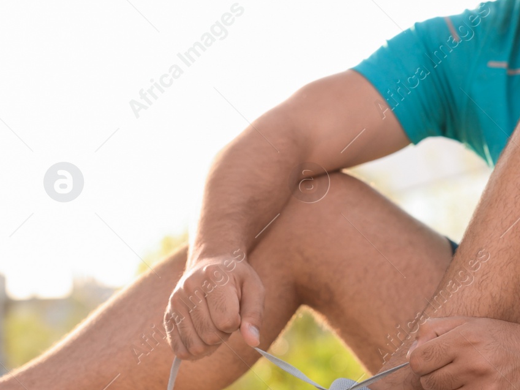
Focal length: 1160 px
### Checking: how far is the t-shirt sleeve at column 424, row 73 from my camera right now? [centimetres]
Close to 126.5 centimetres.

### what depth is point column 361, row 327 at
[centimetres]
Roughly 116.6 centimetres from the viewpoint.

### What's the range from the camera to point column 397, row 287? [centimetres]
Close to 113.6 centimetres.

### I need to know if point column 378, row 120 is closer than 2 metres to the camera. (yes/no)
Yes

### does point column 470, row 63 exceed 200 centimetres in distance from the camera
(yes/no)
No

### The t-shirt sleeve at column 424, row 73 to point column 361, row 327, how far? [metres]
They're about 0.305 metres apart.

